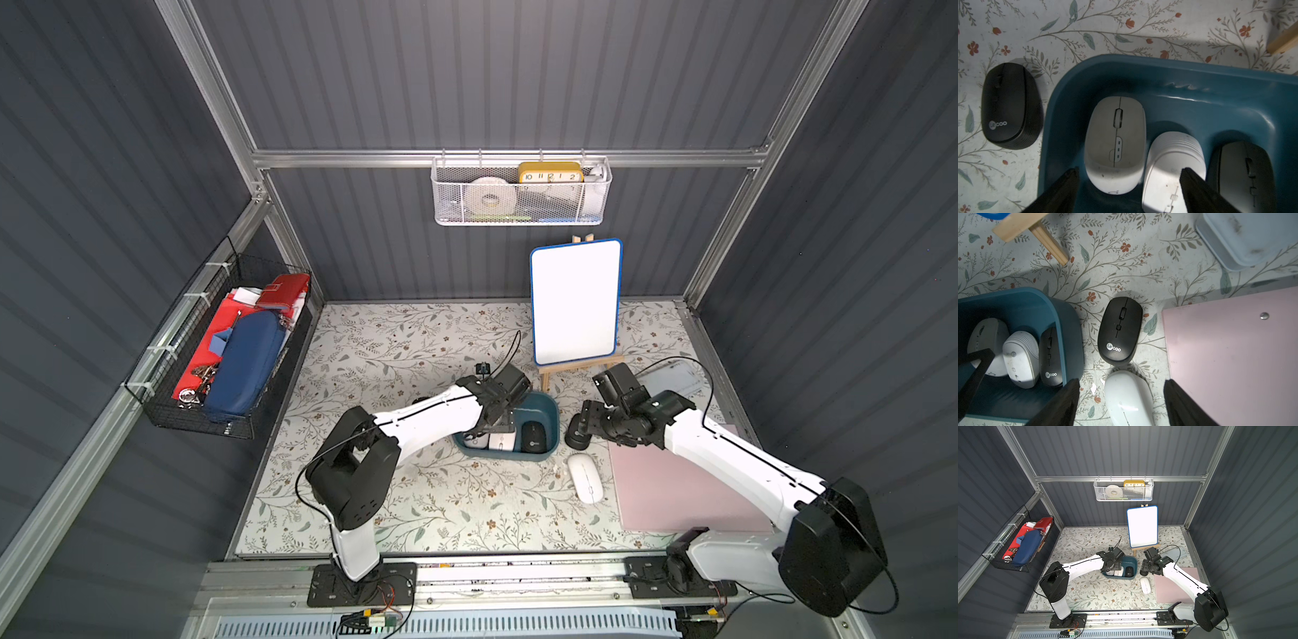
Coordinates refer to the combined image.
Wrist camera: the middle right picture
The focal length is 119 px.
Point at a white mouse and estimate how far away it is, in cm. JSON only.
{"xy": [1129, 399], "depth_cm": 16.5}
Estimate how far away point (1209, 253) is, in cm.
16.2
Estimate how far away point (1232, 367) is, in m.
0.151
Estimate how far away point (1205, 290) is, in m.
0.166
